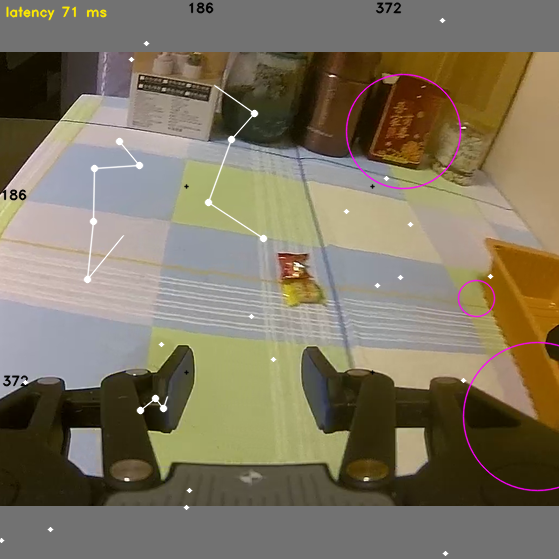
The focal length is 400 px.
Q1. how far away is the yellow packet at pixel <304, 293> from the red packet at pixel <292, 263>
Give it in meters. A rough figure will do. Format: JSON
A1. {"estimate_m": 0.04}

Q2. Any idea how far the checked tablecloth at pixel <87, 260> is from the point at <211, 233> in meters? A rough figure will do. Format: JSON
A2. {"estimate_m": 0.14}

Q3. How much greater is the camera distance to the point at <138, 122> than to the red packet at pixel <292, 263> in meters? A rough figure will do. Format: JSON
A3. {"estimate_m": 0.13}

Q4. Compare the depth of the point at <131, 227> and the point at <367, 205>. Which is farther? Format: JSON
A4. {"estimate": "point at <367, 205>"}

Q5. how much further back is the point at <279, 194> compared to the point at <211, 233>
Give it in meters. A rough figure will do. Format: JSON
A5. {"estimate_m": 0.10}

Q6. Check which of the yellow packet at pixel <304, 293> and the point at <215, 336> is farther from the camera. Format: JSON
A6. {"estimate": "yellow packet at pixel <304, 293>"}

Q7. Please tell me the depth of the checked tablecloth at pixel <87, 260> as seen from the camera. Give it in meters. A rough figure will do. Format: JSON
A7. {"estimate_m": 0.36}

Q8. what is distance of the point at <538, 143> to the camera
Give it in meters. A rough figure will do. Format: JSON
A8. {"estimate_m": 0.65}

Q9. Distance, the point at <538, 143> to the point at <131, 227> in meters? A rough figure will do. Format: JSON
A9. {"estimate_m": 0.74}

